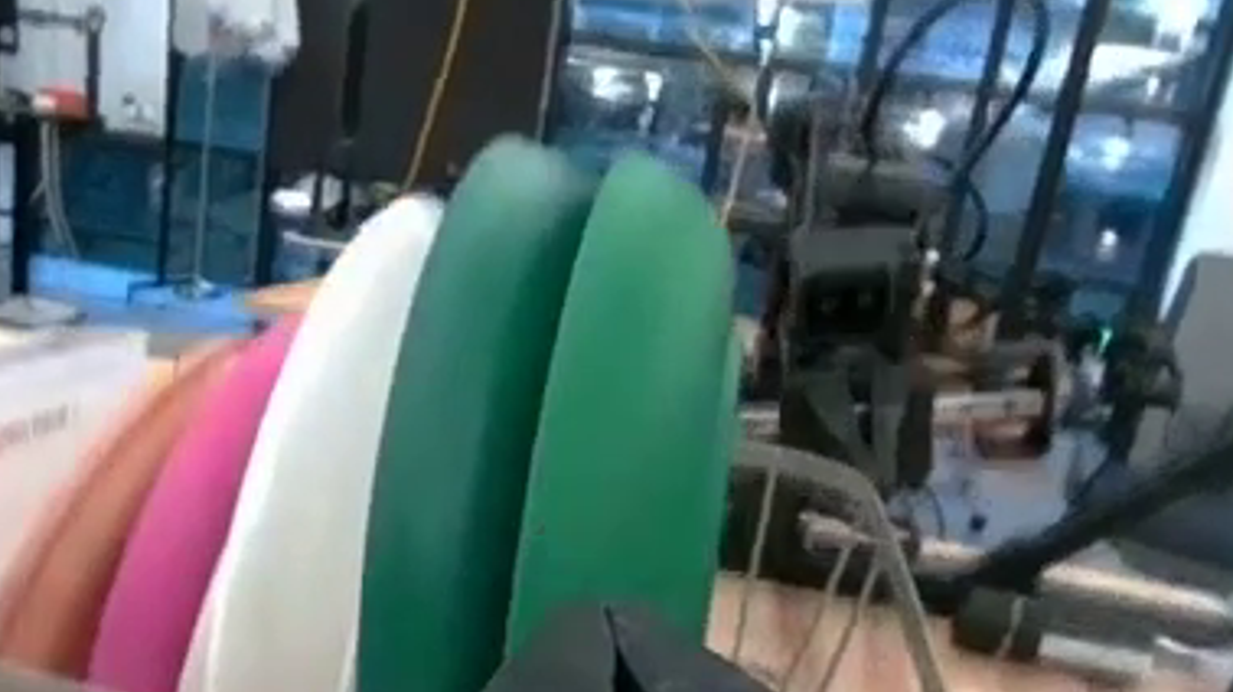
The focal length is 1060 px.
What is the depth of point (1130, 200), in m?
3.940
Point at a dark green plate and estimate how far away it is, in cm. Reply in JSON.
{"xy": [487, 298], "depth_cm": 25.4}
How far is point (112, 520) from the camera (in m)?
0.318
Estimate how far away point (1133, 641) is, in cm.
65.2
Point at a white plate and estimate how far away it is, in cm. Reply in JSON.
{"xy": [272, 654], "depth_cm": 26.1}
